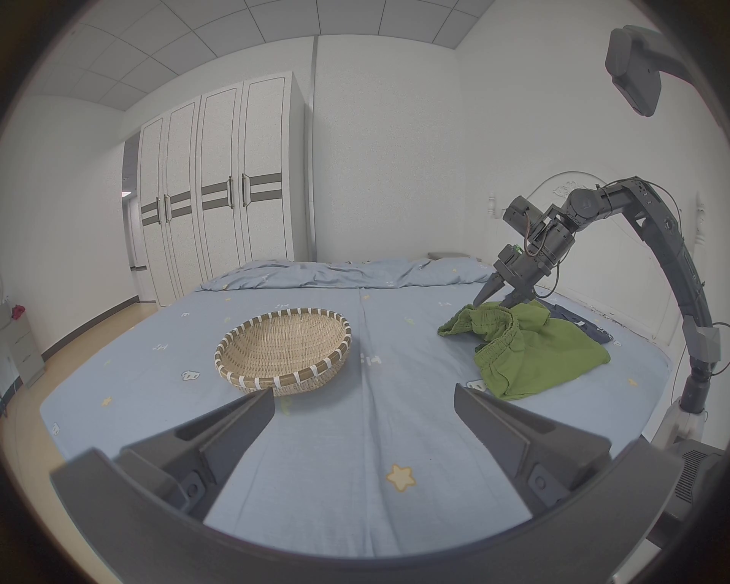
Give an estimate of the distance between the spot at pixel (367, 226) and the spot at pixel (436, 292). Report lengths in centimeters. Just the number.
122.2
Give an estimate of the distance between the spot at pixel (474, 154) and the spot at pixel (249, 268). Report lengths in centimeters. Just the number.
210.7
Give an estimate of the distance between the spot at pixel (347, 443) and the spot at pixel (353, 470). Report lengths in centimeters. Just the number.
4.2
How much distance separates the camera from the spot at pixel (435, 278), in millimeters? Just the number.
941
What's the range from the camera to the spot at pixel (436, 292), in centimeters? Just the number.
83.4
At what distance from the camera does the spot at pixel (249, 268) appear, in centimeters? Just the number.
108.3
